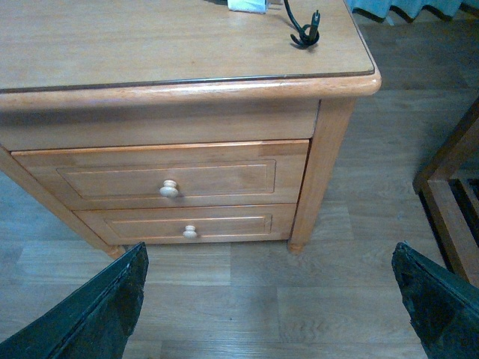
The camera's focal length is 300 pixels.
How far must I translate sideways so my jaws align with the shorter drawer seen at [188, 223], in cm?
left by 10.1

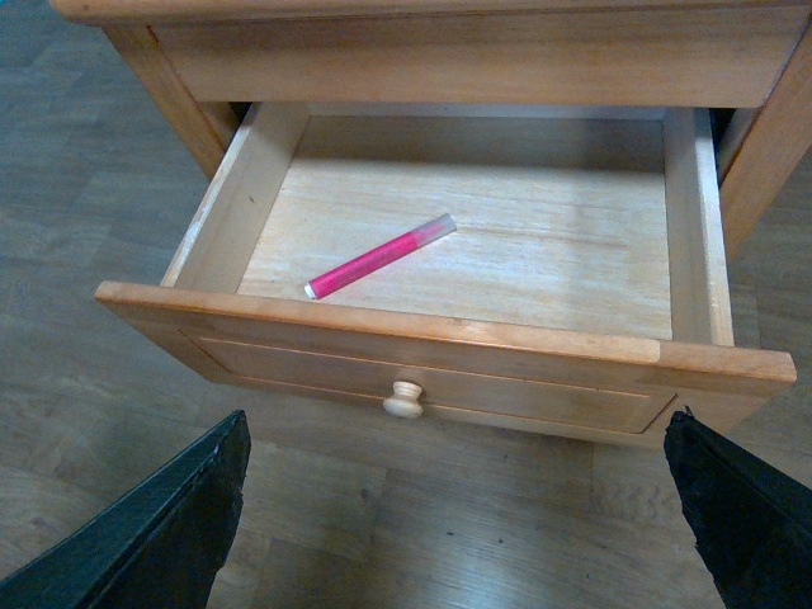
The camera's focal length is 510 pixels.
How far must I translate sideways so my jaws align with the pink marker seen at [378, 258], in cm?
left by 3.1

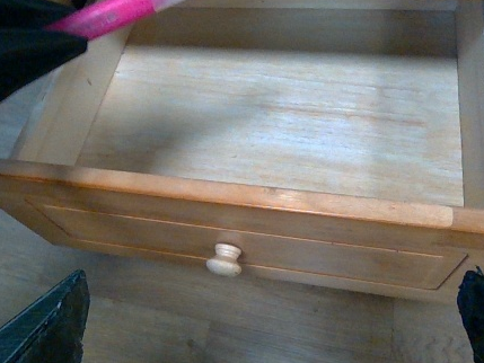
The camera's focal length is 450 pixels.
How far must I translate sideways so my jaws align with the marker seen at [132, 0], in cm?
left by 5.7

